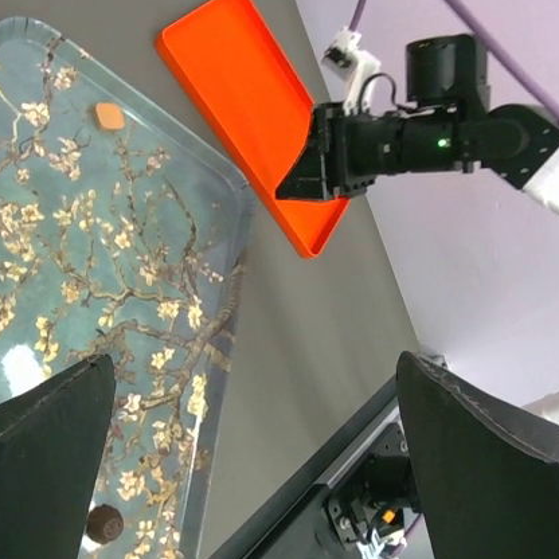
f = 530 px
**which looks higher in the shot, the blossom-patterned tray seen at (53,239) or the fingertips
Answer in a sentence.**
In the shot, the blossom-patterned tray seen at (53,239) appears higher than the fingertips.

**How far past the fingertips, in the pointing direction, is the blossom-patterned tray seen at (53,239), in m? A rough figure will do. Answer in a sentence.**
The gripper's remaining advance to be level with the blossom-patterned tray seen at (53,239) is 0.23 metres.

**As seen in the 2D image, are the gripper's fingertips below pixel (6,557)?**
No.

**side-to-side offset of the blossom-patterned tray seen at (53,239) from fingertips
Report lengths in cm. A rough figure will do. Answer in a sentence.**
The side-to-side move that centers the gripper on the blossom-patterned tray seen at (53,239) is 17 centimetres to the left.

